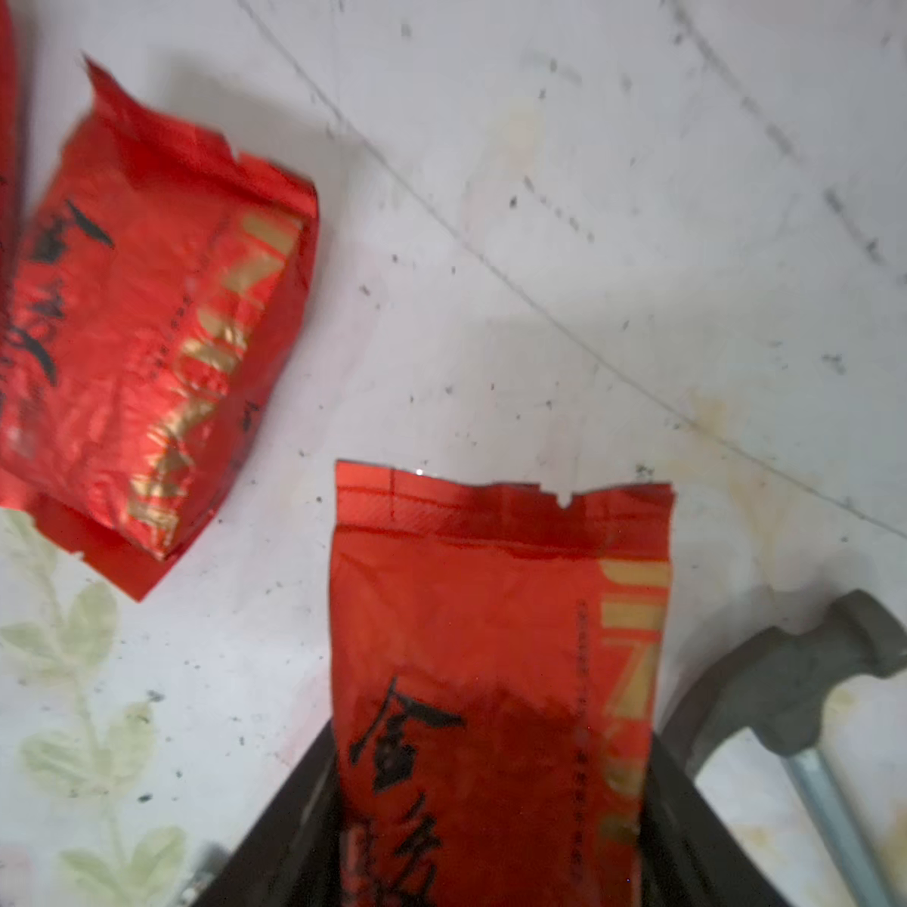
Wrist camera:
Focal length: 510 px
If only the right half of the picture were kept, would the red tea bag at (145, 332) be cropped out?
yes

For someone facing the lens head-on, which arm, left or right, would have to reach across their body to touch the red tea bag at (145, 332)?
left

